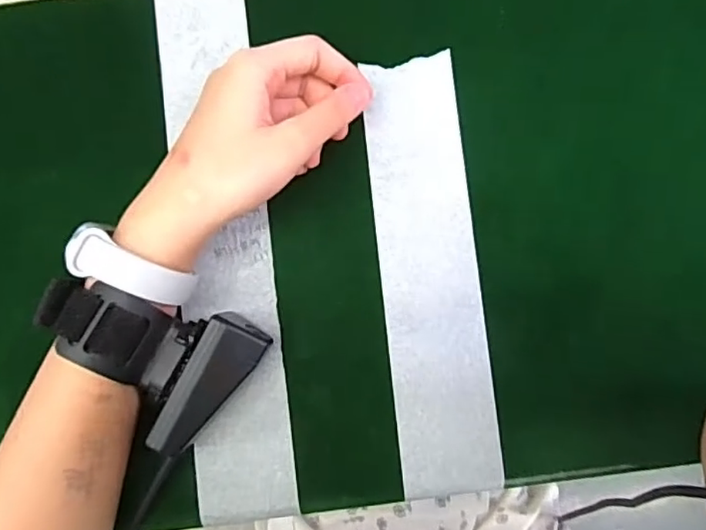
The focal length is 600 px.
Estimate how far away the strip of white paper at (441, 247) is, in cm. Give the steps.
Opposite edges: (407, 61), (455, 492)
True size ≈ 23.2 cm
Size in the image = √((455 - 407)² + (492 - 61)²) = 434 px
Depth = focal length × true size / size in the image = 600 × 23.2 / 434 = 32.1 cm
